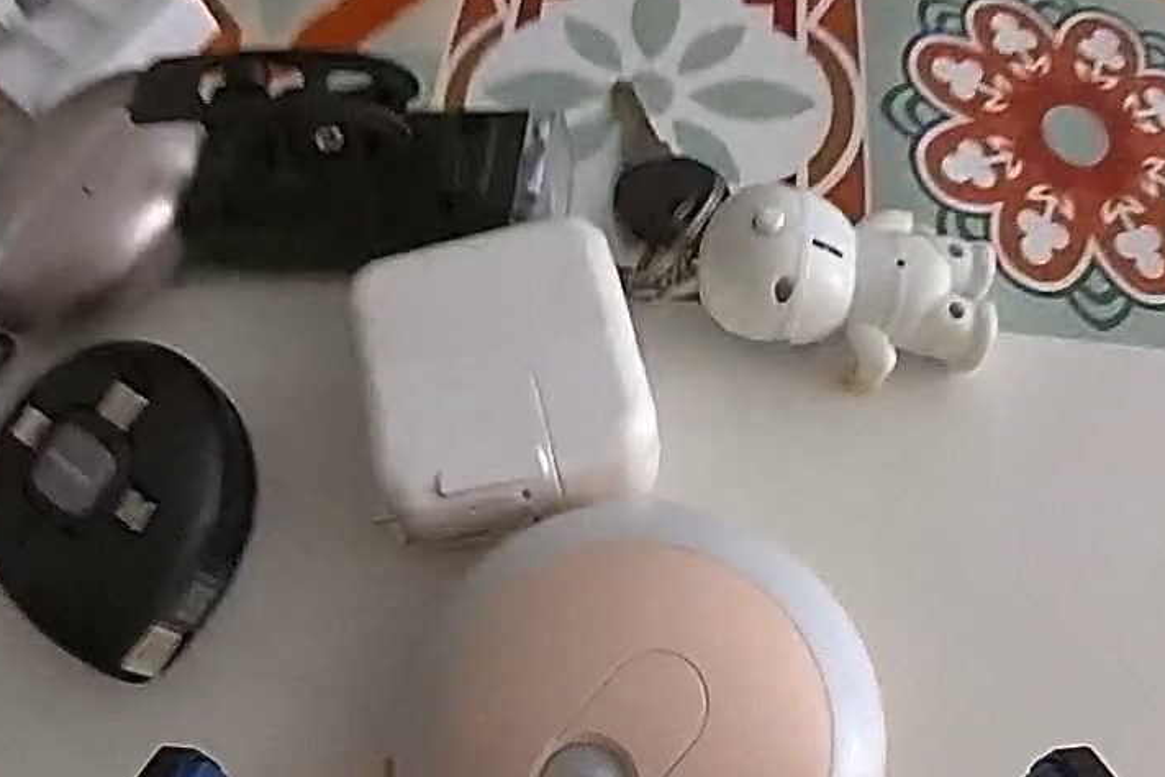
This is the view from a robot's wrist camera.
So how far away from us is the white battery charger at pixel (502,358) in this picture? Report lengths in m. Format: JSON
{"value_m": 0.153}
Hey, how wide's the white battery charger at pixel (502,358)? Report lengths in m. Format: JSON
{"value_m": 0.043}
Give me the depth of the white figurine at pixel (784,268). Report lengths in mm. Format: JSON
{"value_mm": 156}
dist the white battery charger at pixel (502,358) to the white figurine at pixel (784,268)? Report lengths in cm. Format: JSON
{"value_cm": 4.7}
